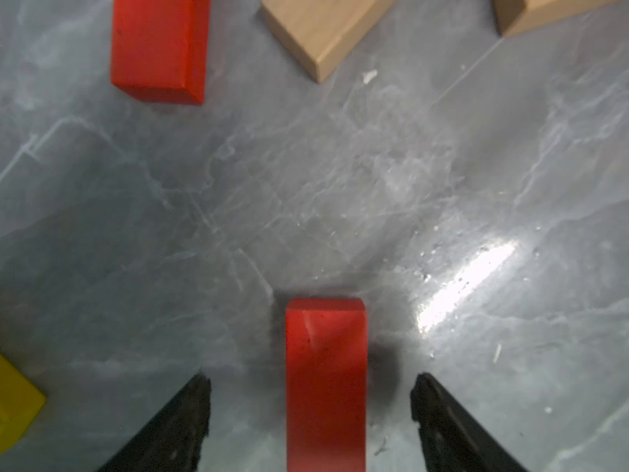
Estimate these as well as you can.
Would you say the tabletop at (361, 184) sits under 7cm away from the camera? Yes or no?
no
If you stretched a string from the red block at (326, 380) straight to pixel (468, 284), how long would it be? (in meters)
In the real scene, the red block at (326, 380) and pixel (468, 284) are separated by 0.066m, point to point.
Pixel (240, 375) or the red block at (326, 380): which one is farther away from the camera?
As for pixel (240, 375) and the red block at (326, 380), the farther away is pixel (240, 375).
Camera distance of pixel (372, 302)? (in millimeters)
The camera sees pixel (372, 302) at a depth of 108mm.
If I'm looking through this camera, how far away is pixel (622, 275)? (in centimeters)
The depth of pixel (622, 275) is 9.9cm.
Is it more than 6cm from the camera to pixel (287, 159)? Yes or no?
yes
